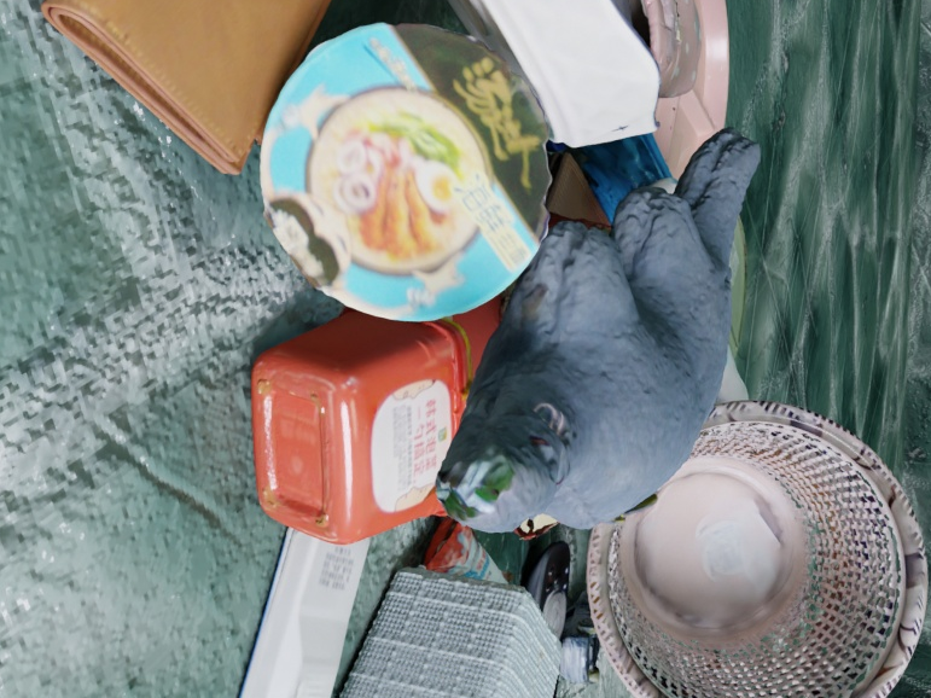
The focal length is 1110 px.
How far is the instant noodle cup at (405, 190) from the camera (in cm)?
46.5
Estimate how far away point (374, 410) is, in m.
0.435
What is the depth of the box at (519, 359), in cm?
61.4
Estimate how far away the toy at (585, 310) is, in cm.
49.4
